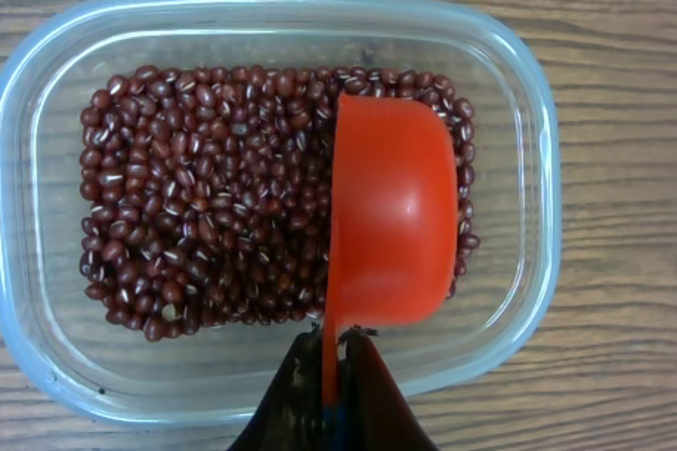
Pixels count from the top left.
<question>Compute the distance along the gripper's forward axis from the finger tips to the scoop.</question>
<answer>0.9 inches</answer>
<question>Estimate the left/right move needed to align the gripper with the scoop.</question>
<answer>right: 0.4 inches</answer>
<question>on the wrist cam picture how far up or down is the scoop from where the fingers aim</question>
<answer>up: 0.5 inches</answer>
